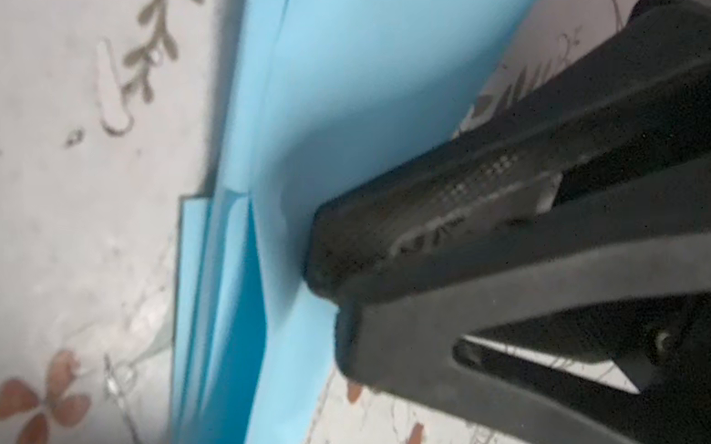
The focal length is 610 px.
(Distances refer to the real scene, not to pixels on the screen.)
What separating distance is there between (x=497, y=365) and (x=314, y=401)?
0.035 m

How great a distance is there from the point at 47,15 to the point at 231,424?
6.2 cm

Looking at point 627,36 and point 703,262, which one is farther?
point 627,36

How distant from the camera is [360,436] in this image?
0.127 metres

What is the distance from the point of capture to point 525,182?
0.106 m

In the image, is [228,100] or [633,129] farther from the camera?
[633,129]

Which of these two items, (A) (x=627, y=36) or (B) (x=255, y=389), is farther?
(A) (x=627, y=36)

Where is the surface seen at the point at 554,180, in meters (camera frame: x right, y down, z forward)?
(0.033, -0.007, 0.115)

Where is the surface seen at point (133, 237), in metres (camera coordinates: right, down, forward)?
(-0.030, 0.002, 0.077)

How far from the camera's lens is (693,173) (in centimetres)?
8.9

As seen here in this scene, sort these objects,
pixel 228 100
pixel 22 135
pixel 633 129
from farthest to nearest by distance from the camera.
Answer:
pixel 633 129
pixel 228 100
pixel 22 135

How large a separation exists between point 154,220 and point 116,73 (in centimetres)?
1.9

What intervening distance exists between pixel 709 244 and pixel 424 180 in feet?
0.117

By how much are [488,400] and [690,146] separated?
57 mm

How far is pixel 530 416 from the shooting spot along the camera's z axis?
0.323 ft

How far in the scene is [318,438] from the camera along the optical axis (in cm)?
11.7

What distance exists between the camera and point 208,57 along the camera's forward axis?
0.080 metres

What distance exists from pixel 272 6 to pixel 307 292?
0.044 m

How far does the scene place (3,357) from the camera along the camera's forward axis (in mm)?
67

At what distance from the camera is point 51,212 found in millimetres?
68

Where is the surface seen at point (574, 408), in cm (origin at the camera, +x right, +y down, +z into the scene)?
(3.1, 2.6, 10.0)

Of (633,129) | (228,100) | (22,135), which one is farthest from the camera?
(633,129)

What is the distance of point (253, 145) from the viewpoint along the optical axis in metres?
0.088
